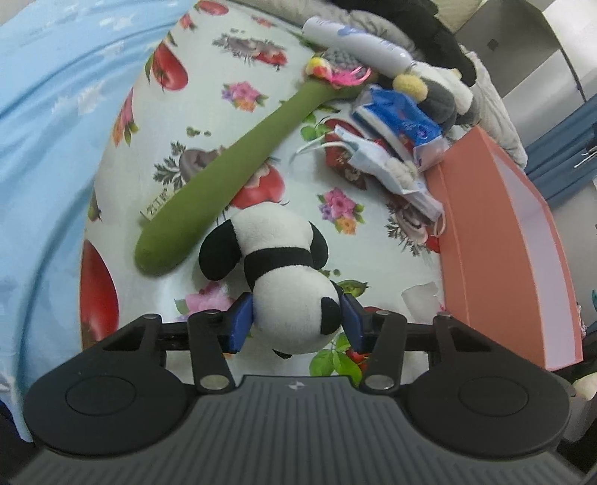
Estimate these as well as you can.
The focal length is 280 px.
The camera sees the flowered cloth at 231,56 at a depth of 33.3 centimetres.
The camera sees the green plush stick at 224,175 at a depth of 22.0 centimetres.
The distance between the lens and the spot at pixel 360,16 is 48.1 centimetres.
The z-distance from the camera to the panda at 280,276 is 14.7 centimetres.
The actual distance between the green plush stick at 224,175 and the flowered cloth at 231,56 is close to 23.8 centimetres.
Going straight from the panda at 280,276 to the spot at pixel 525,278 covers 25.0 centimetres.
